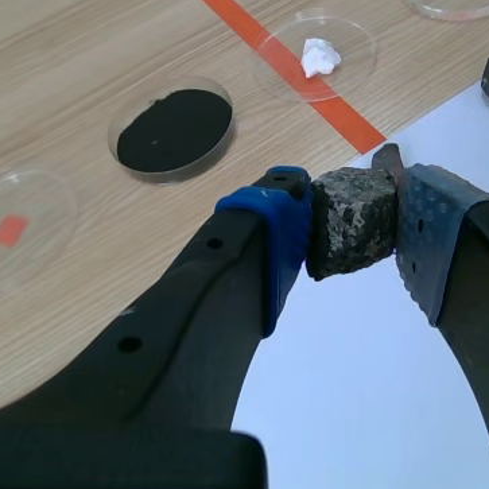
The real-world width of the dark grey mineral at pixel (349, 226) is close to 2.4 cm.
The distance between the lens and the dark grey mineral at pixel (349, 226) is 14.0 cm.
